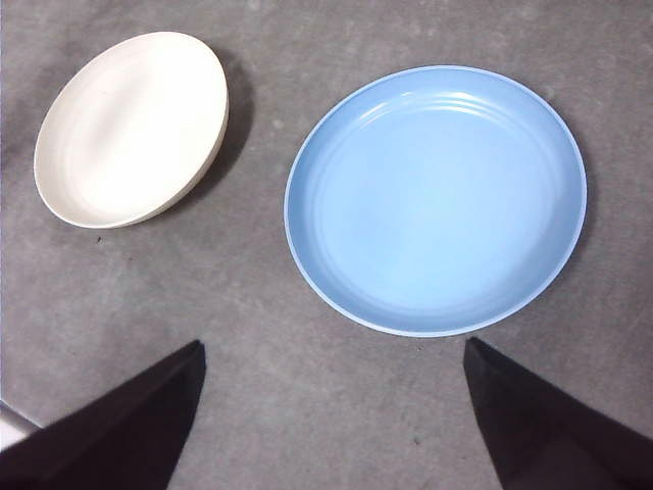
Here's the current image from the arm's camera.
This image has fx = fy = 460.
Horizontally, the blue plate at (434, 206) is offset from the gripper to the right.
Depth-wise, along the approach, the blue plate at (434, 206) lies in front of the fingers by 21 cm.
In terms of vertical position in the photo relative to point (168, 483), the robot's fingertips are further up.
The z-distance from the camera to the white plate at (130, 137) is 43 cm.
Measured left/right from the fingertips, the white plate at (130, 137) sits 19 cm left.
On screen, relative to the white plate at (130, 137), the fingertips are lower.
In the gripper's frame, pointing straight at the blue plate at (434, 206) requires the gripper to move down.
